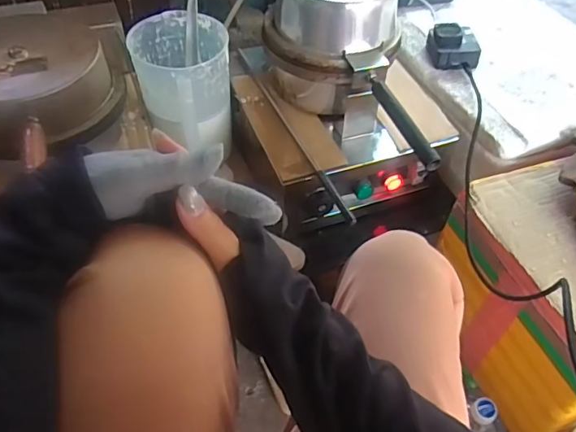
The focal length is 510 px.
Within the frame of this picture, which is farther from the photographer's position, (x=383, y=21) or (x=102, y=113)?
(x=383, y=21)

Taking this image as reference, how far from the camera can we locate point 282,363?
12.64 inches

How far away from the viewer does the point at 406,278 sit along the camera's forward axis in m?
0.47

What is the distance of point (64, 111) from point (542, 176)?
59.7cm

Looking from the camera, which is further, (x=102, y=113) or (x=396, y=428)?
(x=102, y=113)

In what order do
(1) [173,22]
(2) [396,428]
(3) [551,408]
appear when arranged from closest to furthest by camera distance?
(2) [396,428], (3) [551,408], (1) [173,22]

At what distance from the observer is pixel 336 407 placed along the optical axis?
31.6 centimetres

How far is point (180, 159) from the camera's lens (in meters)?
0.31

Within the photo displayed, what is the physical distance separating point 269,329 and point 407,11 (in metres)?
0.78

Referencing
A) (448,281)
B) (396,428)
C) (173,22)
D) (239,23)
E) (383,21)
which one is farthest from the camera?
(239,23)

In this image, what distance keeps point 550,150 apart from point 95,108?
61.0 cm

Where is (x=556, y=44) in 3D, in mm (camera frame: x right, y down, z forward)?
(464, -296, 851)

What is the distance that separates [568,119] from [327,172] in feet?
1.25

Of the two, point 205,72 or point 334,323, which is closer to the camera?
point 334,323

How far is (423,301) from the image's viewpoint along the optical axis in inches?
18.25

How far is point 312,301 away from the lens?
33.6cm

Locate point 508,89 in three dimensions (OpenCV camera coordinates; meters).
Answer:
(0.342, -0.196, 0.767)

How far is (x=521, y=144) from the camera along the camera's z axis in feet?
2.25

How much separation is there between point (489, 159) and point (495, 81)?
0.16m

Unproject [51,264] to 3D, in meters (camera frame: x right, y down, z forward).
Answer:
(-0.129, 0.026, 0.288)

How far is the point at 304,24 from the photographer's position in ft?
2.21

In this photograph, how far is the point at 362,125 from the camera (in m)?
0.70

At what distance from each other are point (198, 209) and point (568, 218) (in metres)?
0.51
